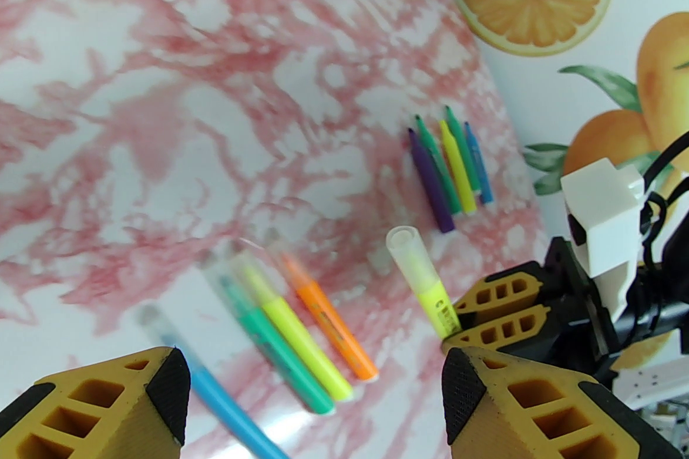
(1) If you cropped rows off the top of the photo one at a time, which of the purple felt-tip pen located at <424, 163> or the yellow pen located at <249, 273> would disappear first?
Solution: the purple felt-tip pen
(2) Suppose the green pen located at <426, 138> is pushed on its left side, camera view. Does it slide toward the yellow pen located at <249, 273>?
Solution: no
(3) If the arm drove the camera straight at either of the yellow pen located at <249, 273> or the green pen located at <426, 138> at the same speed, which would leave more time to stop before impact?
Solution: the green pen
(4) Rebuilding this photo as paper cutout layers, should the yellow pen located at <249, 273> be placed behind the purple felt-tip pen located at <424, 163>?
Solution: no
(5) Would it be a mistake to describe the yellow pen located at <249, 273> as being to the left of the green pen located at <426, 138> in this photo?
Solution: no
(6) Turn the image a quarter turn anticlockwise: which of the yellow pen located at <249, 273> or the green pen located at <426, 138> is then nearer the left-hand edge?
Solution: the green pen
